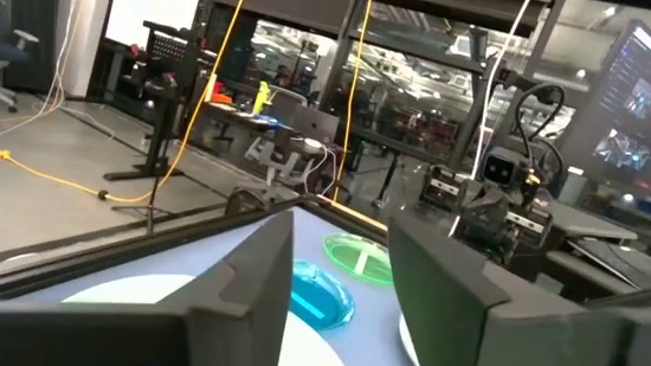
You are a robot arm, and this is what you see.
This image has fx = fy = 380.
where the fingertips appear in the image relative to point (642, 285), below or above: above
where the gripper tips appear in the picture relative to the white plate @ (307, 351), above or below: above
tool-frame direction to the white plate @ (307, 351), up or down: down
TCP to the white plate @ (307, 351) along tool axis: 0.17 m
